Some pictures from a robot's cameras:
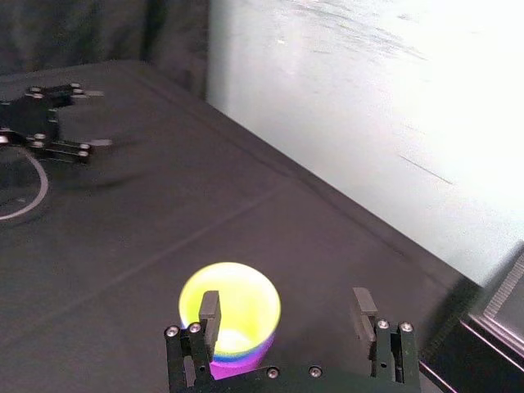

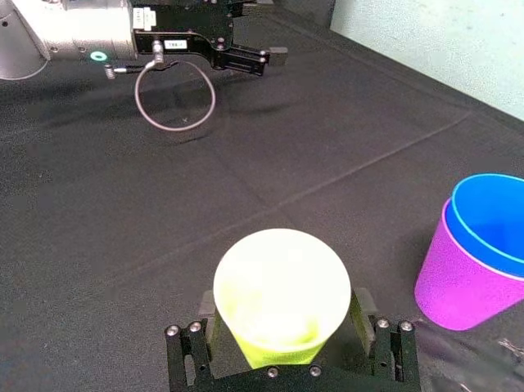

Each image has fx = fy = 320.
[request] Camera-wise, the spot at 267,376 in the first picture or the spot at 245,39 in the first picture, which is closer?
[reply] spot at 267,376 in the first picture
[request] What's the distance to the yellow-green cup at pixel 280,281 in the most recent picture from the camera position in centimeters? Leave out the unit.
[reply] 18.1
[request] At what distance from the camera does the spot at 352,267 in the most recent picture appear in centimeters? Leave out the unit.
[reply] 25.2
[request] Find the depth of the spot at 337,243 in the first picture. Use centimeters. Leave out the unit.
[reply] 40.6
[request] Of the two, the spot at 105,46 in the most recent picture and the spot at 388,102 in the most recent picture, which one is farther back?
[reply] spot at 388,102 in the most recent picture
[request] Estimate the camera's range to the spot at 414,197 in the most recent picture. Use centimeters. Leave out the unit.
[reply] 30.5
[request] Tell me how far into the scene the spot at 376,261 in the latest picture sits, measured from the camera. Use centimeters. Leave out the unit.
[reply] 25.6
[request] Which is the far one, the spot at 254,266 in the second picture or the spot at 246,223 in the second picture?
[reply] spot at 246,223 in the second picture
